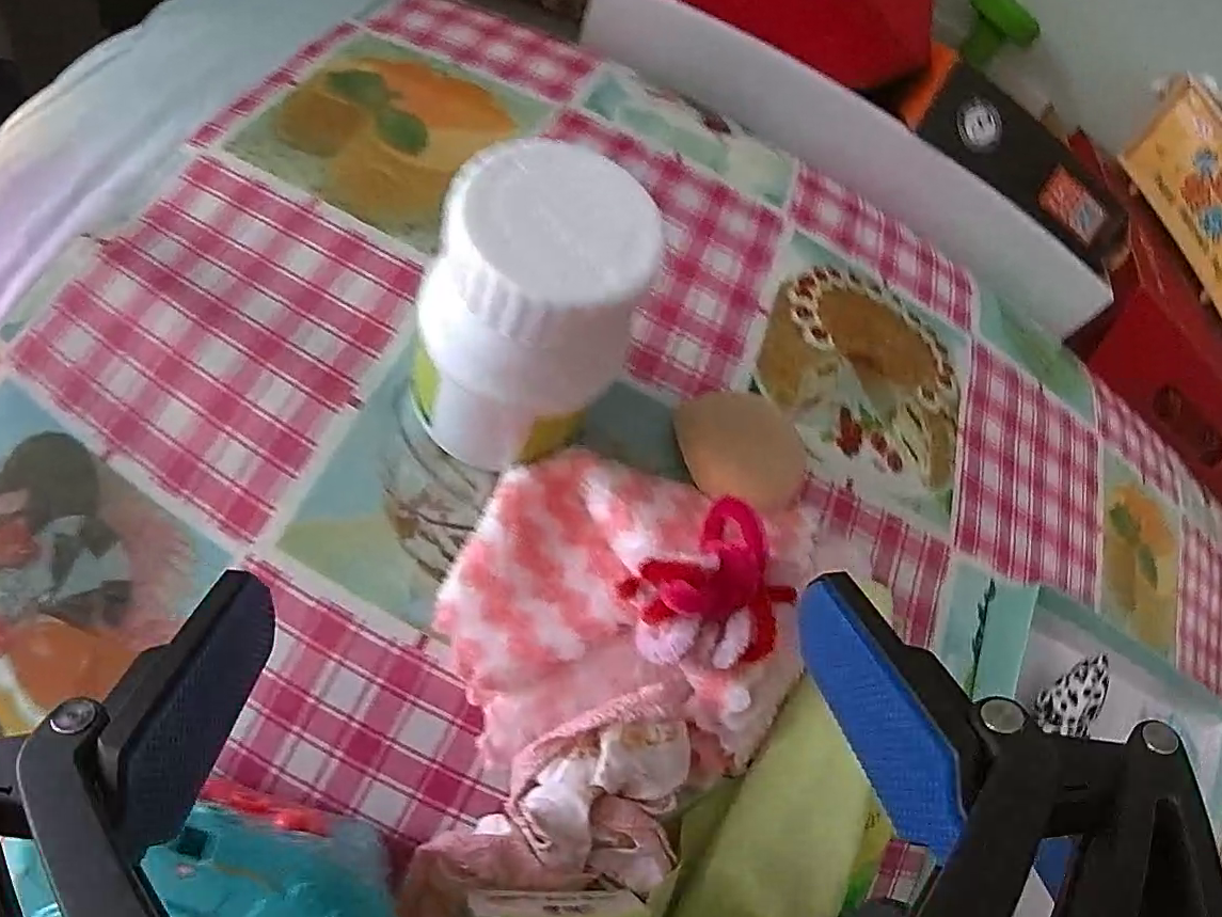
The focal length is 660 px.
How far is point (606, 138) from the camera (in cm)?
30.1
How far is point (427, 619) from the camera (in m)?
0.193
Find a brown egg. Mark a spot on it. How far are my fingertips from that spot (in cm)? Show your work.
Where the fingertips would meet: at (530, 565), depth ≈ 13.1 cm
Brown egg: at (739, 443), depth ≈ 22.4 cm
Ahead = object depth - fingertip depth = 22.4 - 13.1 = 9.3 cm
Right of the fingertips ≈ 7.4 cm
Down from the fingertips ≈ -1.8 cm
Straight-line distance = √(ahead² + right² + down²) = √(9.3² + 7.4² + (-1.8)²) = 12.0 cm
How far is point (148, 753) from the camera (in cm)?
6.2
